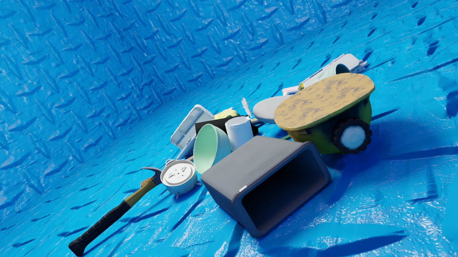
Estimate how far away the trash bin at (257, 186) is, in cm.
68.5
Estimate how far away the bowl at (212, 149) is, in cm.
98.1
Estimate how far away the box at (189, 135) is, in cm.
121.9
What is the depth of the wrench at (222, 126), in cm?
115.5
